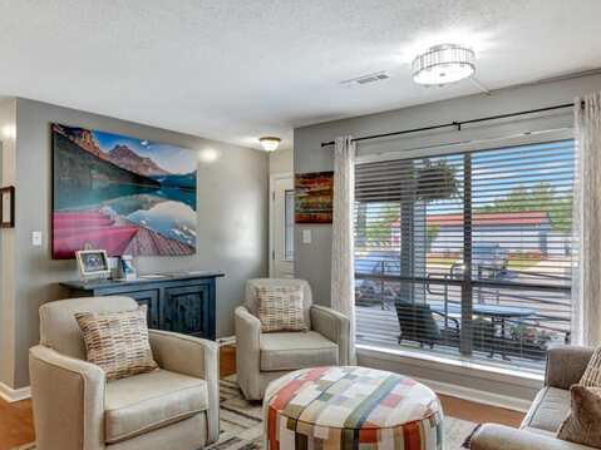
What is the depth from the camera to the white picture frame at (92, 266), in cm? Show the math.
Opposite edges: (77, 264), (109, 264)
Real size parallel to the image plane ≈ 26.7 cm
Size in the image = 109 - 77 = 32 px
Focal length ≈ 450 px
Distance from the camera = focal length * real size / size in the image = 450 * 26.7 / 32 = 375.5 cm
